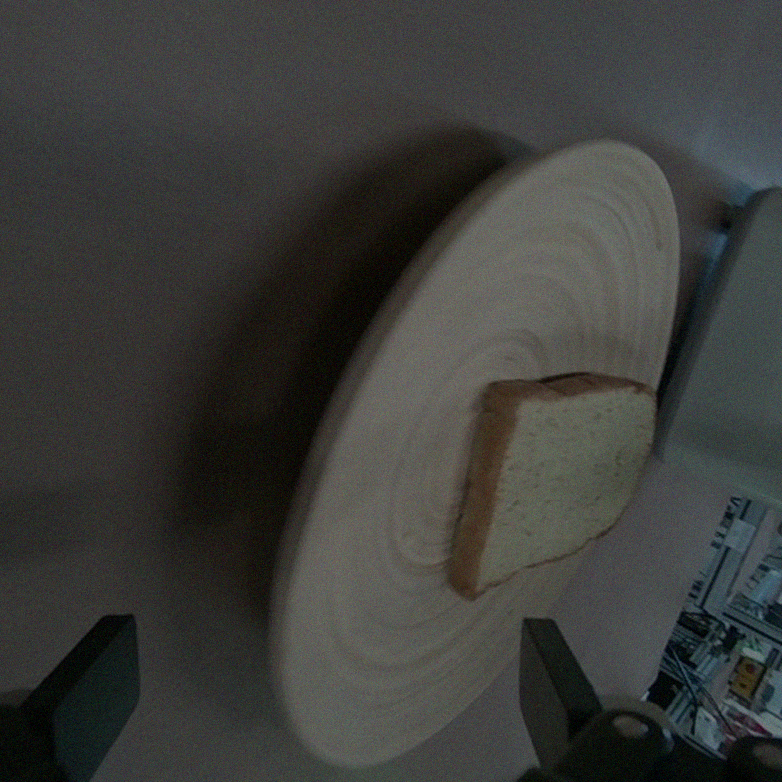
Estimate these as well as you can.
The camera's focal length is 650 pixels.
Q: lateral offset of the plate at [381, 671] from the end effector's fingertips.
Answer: Just about 0.016 m to the right.
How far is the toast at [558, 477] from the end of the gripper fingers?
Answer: Around 0.215 m, I'd say.
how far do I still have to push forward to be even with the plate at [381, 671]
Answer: Around 0.125 m forward.
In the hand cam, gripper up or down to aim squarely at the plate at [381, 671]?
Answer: Move the hand down.
